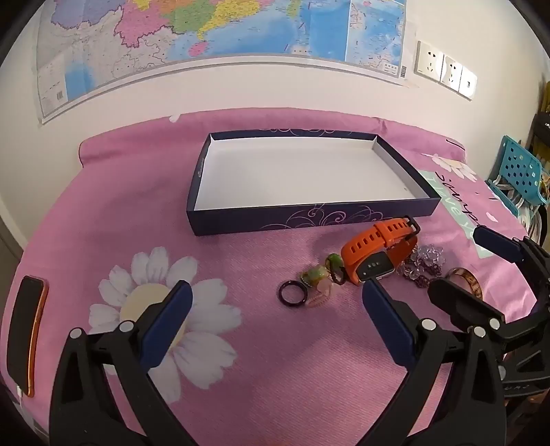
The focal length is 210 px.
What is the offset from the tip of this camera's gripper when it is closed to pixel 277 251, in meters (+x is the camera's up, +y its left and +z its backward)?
(0.008, -0.001, -0.058)

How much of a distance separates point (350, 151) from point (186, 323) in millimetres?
341

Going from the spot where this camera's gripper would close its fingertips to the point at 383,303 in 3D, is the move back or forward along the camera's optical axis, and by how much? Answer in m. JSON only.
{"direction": "back", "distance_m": 0.047}

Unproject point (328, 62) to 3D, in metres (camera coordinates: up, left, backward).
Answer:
(0.307, -0.099, -0.312)

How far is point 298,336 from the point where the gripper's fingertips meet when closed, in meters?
0.050

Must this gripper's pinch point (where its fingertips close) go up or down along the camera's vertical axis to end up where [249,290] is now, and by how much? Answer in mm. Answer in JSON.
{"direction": "down", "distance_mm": 19}

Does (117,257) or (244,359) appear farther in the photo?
(117,257)

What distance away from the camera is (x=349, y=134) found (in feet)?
1.097

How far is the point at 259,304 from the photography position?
0.151 meters

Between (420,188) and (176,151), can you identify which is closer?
(420,188)

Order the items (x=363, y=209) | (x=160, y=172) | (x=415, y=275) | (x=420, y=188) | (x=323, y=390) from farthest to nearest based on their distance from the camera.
(x=160, y=172), (x=420, y=188), (x=363, y=209), (x=415, y=275), (x=323, y=390)

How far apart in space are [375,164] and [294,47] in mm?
263

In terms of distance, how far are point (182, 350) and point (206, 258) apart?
0.276 feet

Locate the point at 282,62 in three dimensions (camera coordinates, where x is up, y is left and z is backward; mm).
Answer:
(296, -10, -312)

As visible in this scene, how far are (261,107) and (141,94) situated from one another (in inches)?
10.08

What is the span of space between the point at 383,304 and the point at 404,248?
0.101m

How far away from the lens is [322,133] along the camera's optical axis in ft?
1.078

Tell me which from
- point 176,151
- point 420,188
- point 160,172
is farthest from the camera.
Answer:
point 176,151

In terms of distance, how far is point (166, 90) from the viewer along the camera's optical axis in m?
0.314

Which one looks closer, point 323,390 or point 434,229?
point 323,390

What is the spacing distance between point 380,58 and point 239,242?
0.448m

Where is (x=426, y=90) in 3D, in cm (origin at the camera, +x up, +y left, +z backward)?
(32.0, -36.3, -33.9)

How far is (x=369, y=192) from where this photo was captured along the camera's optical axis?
0.256 meters

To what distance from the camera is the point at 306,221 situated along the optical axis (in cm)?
20.3

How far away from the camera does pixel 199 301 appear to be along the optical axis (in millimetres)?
148

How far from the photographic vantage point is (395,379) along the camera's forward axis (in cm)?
10.4

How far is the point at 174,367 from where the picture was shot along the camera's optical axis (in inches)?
4.25
